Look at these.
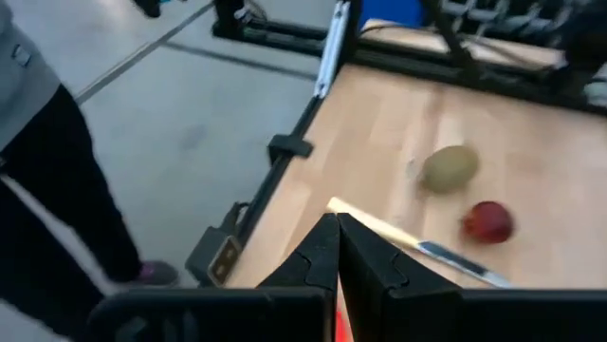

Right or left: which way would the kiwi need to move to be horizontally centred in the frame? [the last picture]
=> left
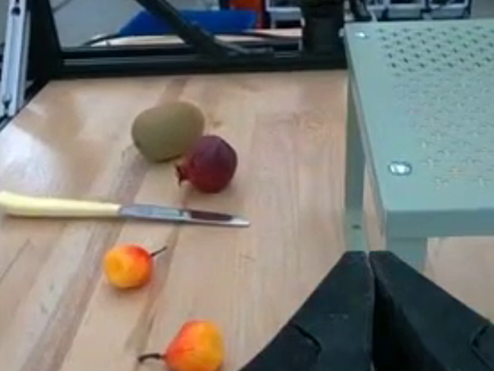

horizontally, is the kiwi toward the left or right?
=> left
